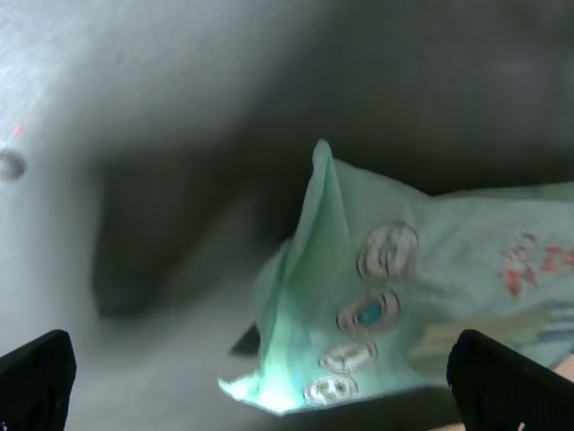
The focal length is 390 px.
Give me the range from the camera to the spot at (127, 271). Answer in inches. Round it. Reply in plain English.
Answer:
The spot at (127, 271) sits about 4 in away.
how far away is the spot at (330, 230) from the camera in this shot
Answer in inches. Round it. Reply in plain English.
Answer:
Depth: 3 in.
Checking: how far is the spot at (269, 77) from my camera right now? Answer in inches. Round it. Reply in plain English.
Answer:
The camera is 3 in from the spot at (269, 77).
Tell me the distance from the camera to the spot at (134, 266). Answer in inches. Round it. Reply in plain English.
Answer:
Looks like 4 in.
